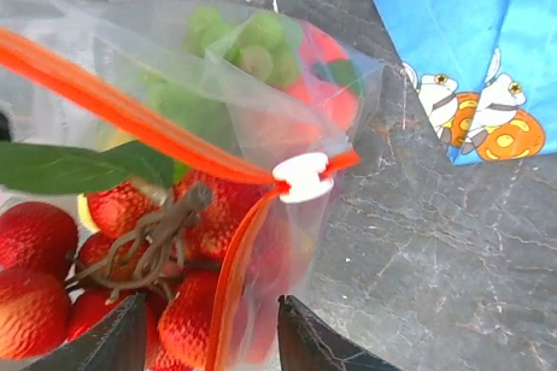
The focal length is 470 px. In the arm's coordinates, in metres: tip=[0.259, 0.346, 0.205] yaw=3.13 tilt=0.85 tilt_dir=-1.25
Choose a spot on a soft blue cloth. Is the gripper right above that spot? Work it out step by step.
Soft blue cloth: pixel (497, 36)
Spot straight below the gripper: (305, 249)
Offset right in the image ≈ 0.111 m
Offset up in the image ≈ 0.128 m
Image right, in the arm's axes = (cos(yaw), sin(yaw)) = (cos(3.13), sin(3.13)) = (-1.000, 0.012)
Image up, in the arm's axes = (-sin(yaw), cos(yaw)) = (-0.012, -1.000)
Move = offset right × image right + offset up × image up = 0.111 × (-1.000, 0.012) + 0.128 × (-0.012, -1.000) = (-0.113, -0.127) m
Target = tip + move = (0.259, 0.346) + (-0.113, -0.127) = (0.146, 0.219) m
Length of the move = √((-0.113)² + (-0.127)²) = 0.170 m
Lined up (within 0.02 m)? 0.170 ≥ 0.02, so no
